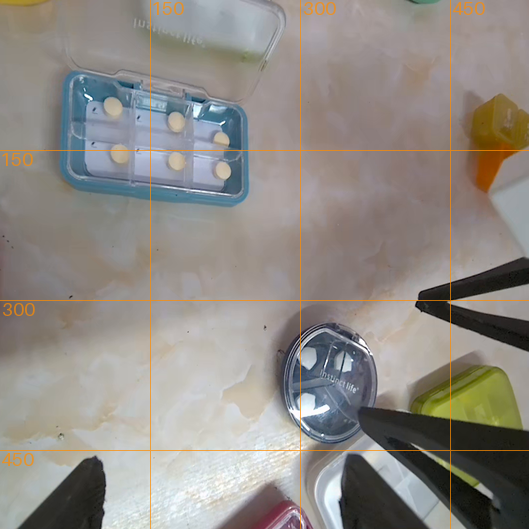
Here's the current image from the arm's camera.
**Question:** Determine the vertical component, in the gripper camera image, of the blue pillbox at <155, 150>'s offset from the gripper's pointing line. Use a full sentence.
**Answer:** On the wrist cam picture, the blue pillbox at <155, 150> is away from where the fingers aim, vertically, by 0.066 m up.

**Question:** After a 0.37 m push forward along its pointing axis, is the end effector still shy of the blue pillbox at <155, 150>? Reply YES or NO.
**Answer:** NO

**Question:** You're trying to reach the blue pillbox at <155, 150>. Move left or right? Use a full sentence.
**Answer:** For alignment with the blue pillbox at <155, 150>, the direction of travel is left.

